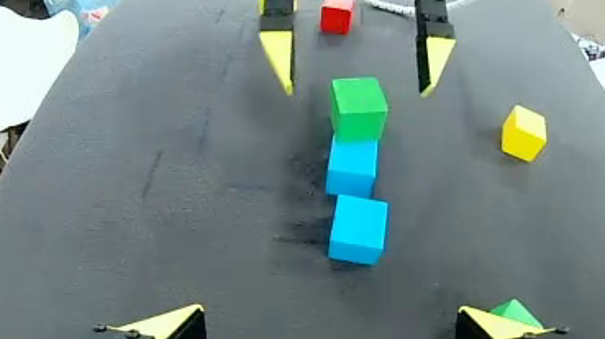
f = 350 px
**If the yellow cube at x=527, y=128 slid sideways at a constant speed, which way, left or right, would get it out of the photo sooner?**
right

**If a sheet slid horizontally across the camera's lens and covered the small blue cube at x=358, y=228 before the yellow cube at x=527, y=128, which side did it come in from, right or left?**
left

